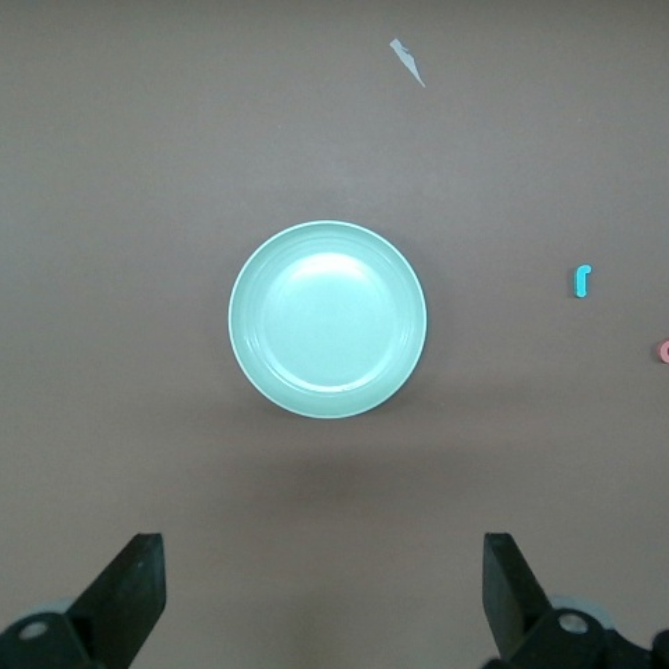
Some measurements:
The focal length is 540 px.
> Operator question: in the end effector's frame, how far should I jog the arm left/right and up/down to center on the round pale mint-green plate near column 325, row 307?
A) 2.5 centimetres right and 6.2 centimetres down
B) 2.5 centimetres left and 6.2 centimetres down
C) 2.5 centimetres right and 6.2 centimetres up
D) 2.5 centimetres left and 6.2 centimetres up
D) 2.5 centimetres left and 6.2 centimetres up
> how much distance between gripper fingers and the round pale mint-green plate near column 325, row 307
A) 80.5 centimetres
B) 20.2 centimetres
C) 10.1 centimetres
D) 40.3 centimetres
D) 40.3 centimetres
